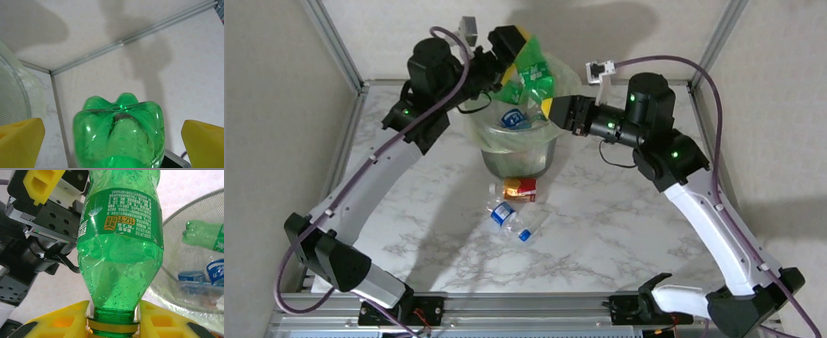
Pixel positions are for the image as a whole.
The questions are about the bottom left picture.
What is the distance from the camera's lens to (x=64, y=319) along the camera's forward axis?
0.233 feet

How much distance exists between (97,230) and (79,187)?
0.526 feet

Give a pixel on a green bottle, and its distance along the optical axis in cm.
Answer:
(120,250), 6.6 cm

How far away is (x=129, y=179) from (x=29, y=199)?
8.2 cm

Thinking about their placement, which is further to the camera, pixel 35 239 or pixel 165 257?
pixel 165 257

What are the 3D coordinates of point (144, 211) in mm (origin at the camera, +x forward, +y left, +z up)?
(71, -16, 22)

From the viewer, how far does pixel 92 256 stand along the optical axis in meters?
0.070

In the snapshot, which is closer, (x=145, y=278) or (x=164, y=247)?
(x=145, y=278)

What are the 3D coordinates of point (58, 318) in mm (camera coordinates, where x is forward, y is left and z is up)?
(70, 27, -32)

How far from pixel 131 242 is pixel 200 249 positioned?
0.342 metres

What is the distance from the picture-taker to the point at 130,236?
6.5 centimetres

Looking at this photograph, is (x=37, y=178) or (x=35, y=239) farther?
(x=35, y=239)

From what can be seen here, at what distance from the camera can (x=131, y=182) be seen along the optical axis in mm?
74

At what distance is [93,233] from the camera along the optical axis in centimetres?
6.9

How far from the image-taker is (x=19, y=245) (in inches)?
7.71

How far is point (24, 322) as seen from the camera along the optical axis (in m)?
0.601

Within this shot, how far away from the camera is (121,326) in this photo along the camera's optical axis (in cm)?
6.4

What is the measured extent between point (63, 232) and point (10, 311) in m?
0.215
